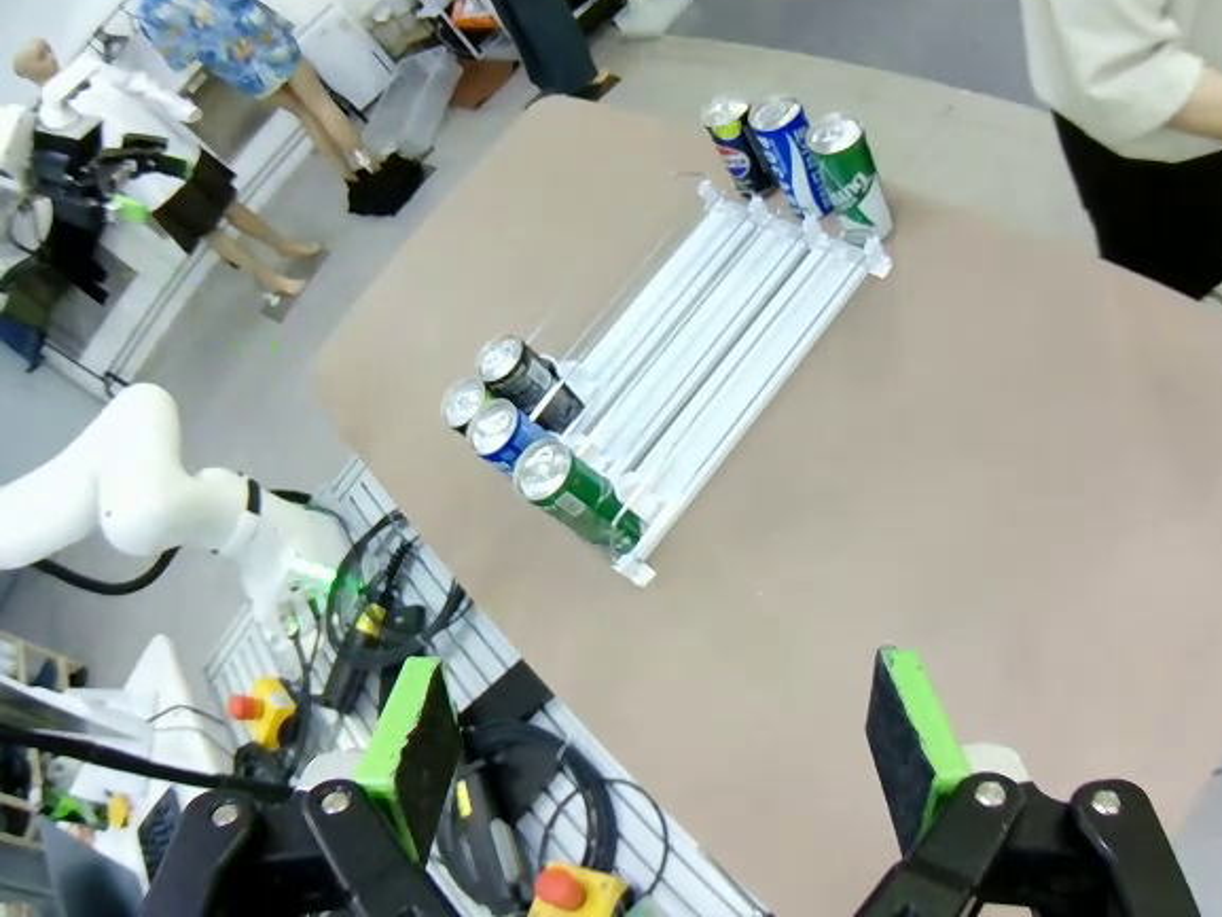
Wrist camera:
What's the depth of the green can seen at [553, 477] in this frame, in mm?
574 mm, roughly.

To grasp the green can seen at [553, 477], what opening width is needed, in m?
Probably around 0.05 m.

